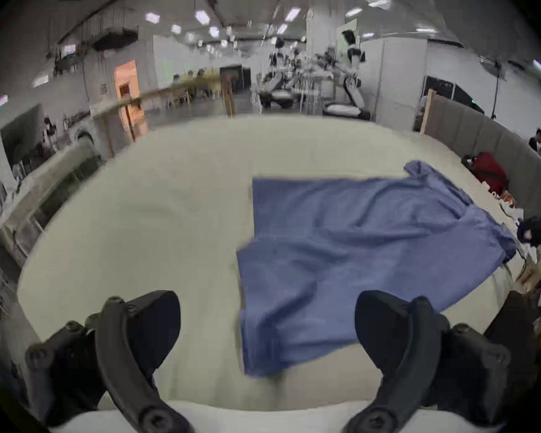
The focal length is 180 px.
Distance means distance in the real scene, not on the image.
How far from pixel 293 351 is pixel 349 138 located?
2.429ft

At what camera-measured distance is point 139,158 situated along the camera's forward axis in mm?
563

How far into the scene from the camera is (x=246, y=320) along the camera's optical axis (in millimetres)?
174

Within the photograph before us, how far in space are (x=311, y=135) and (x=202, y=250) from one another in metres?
0.61

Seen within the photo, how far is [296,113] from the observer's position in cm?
297.3

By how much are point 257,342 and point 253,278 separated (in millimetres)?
81

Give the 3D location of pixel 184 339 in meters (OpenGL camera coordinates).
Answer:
(-0.100, -0.146, -0.161)

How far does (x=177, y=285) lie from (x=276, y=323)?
0.454 ft

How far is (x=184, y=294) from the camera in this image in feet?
0.66

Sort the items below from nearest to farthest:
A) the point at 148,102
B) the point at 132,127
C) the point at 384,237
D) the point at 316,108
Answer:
1. the point at 384,237
2. the point at 132,127
3. the point at 316,108
4. the point at 148,102

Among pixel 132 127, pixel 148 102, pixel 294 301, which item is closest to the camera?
pixel 294 301

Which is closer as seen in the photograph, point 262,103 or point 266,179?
point 266,179

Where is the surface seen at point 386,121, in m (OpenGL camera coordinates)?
(2.112, 1.696, -2.463)

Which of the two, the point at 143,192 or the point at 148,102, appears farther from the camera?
the point at 148,102

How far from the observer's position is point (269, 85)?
3.00 m

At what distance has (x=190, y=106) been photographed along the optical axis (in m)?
4.83

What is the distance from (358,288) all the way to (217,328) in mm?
186

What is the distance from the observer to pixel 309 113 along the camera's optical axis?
291.5 cm

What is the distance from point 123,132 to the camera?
1762 mm

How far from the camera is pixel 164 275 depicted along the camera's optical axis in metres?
0.22

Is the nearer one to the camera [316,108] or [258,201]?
[258,201]

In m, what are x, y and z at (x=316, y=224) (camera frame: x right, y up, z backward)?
(0.076, -0.013, -0.288)

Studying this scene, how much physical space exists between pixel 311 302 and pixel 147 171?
22.55 inches
